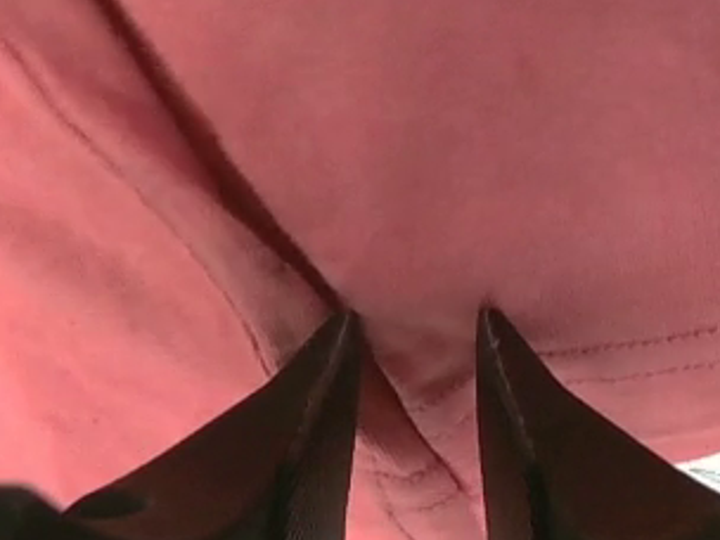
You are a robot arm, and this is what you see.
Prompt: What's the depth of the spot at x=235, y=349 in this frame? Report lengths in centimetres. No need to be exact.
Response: 16

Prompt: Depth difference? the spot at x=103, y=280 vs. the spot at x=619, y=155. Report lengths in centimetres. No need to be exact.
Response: 4

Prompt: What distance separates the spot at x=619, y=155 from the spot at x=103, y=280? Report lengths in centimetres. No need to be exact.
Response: 9

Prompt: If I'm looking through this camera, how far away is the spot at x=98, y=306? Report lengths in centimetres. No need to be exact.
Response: 16

